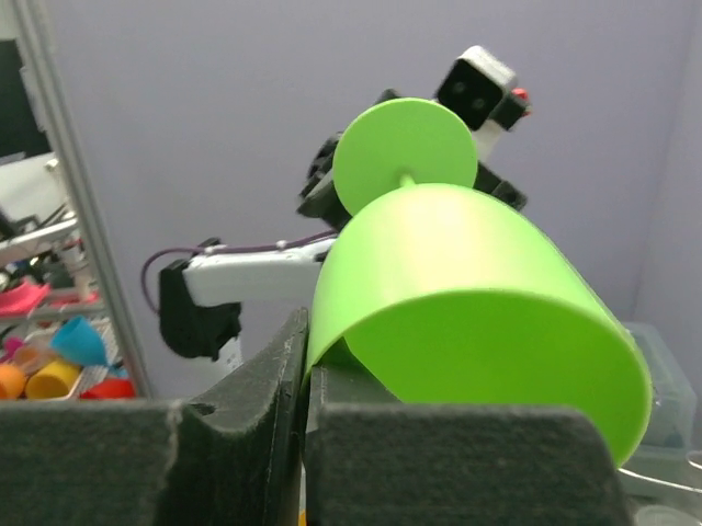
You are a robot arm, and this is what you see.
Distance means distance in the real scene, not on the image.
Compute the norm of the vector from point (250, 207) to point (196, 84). 22 centimetres
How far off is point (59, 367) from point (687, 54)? 129 centimetres
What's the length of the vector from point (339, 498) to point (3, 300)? 169 centimetres
